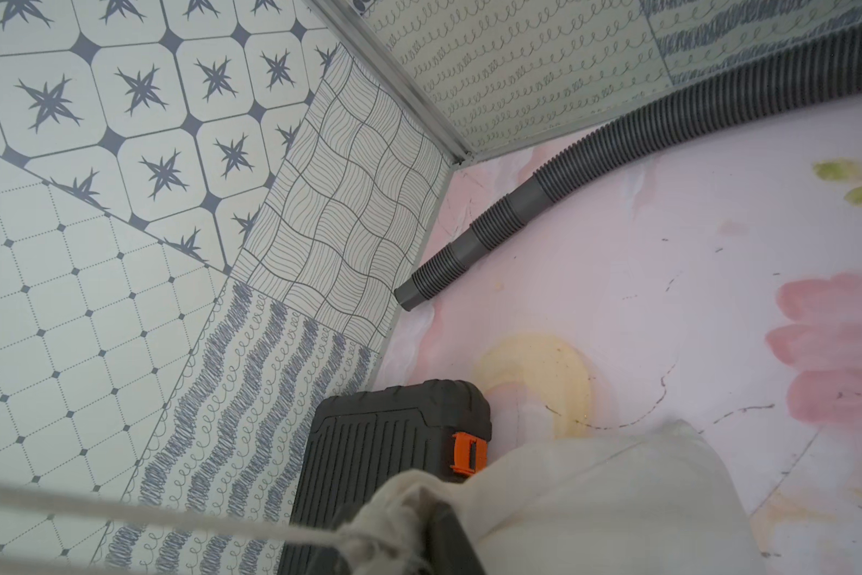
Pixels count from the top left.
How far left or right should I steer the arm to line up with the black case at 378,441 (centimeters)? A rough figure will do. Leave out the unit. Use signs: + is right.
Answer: -2
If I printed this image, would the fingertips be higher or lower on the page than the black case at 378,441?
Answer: lower
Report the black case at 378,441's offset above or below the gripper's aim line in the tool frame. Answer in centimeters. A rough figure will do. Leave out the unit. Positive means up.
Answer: -22
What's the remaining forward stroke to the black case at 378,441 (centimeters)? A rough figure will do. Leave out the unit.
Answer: 26
